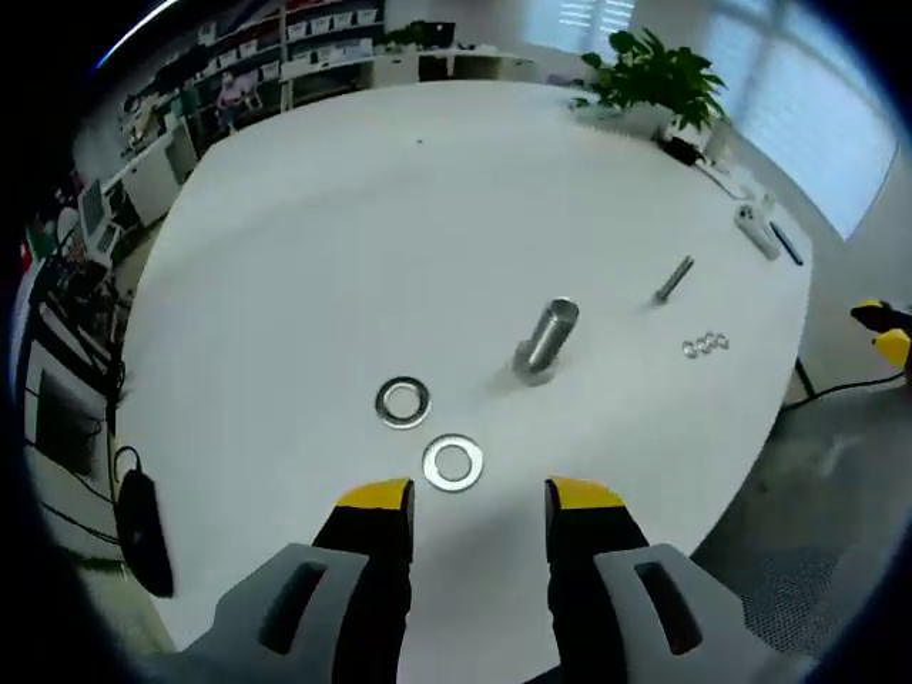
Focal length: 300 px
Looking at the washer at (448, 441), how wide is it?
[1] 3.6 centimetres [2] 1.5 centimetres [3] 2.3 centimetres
1
